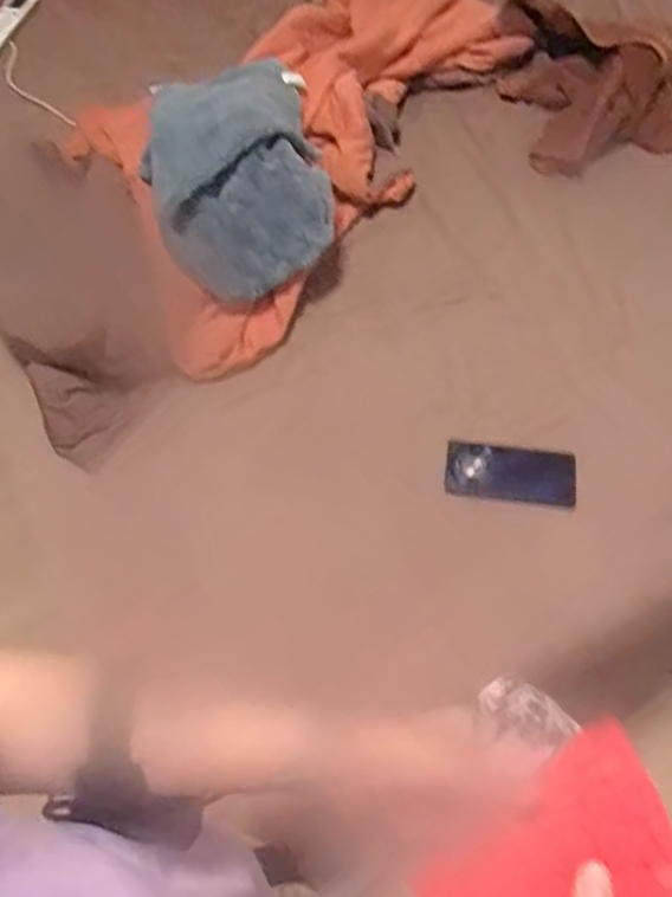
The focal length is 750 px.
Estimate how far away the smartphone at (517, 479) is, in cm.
96.5
